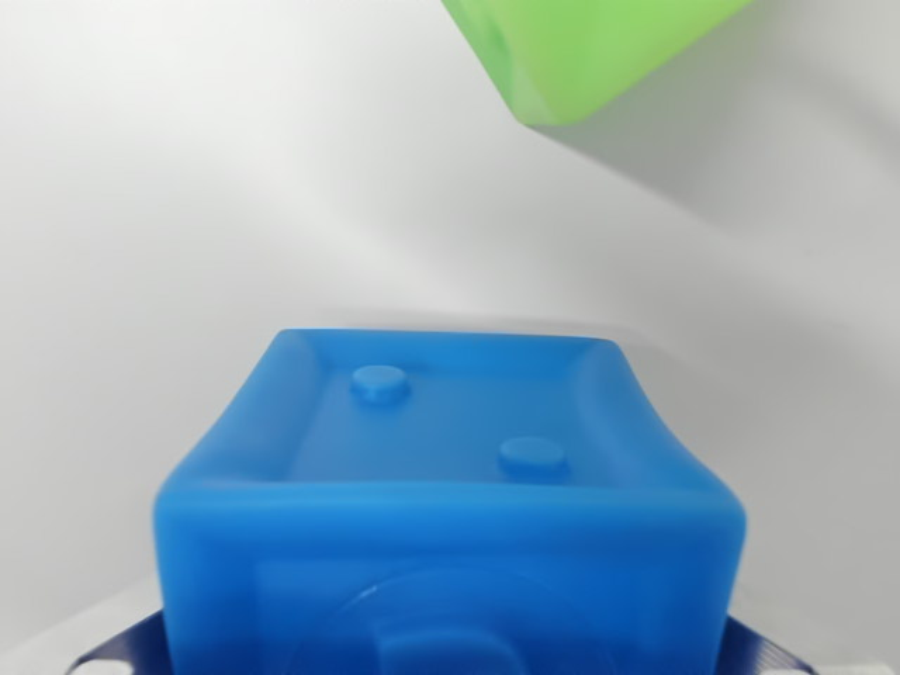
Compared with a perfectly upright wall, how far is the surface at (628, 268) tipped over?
90 deg

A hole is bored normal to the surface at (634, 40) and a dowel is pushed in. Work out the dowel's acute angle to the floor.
85 deg

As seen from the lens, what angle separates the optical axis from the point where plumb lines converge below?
17 deg

